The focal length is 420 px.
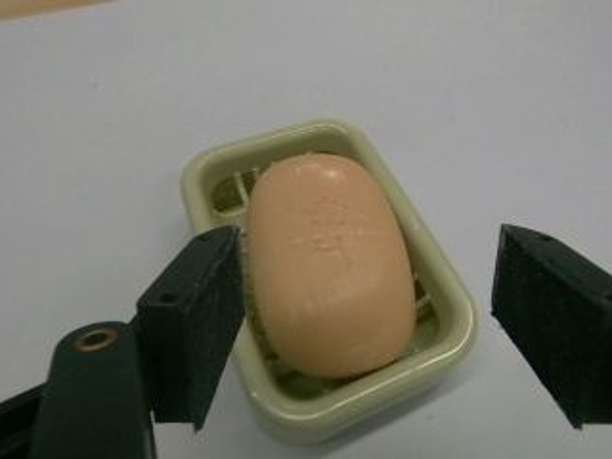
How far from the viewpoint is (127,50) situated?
0.891 feet

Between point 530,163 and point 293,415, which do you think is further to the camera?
point 530,163

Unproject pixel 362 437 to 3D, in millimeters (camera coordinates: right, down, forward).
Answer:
(21, 76, 151)

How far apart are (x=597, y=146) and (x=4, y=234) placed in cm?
31.2

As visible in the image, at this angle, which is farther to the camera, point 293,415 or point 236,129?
point 236,129

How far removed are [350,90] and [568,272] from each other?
203 mm

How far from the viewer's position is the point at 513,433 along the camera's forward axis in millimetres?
150

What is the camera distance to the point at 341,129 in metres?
0.19

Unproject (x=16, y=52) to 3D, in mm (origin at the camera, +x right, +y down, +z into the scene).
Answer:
(-183, -112, 269)

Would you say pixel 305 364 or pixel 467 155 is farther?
pixel 467 155

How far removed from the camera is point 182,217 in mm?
203

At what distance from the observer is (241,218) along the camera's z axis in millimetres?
184

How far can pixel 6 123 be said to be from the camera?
0.24 m

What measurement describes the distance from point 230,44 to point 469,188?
17.9cm

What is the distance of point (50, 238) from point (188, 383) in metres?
0.16

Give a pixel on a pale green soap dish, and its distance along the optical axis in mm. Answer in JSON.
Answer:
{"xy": [456, 295], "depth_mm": 146}

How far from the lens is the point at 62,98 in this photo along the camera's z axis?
0.25 m

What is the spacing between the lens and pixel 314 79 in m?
0.26
